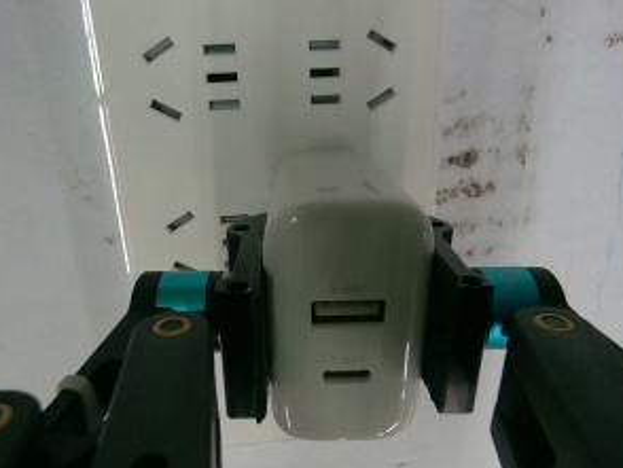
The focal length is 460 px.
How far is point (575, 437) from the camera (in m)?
0.05
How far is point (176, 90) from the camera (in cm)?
11.1
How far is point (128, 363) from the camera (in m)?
0.07
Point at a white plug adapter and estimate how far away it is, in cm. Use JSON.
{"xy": [348, 248], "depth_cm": 8.5}
